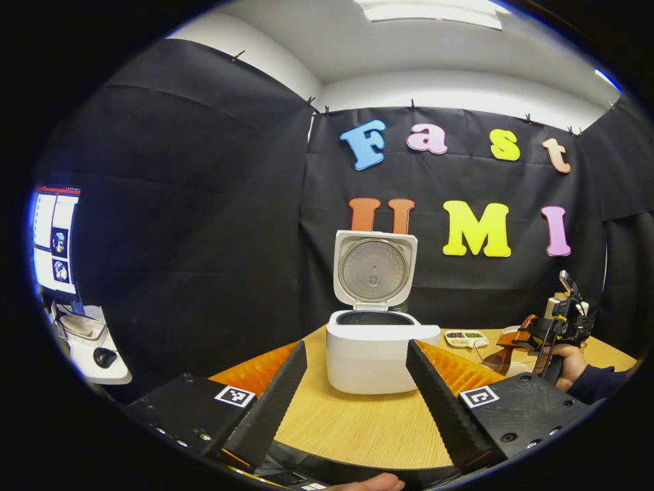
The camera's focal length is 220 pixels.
From where this photo was taken, how far away is the cooker at 376,347? Measure in inches.
=> ~12.8 inches
Is the gap between the camera and the spot at pixel 366,407 smaller than 27 inches?
=> yes
Can you tell if the spot at pixel 355,206 is more than 20 inches away from the camera?
=> yes
How much further away from here is the spot at pixel 373,121 than the spot at pixel 221,228? Measure in inches.
=> ~11.1 inches
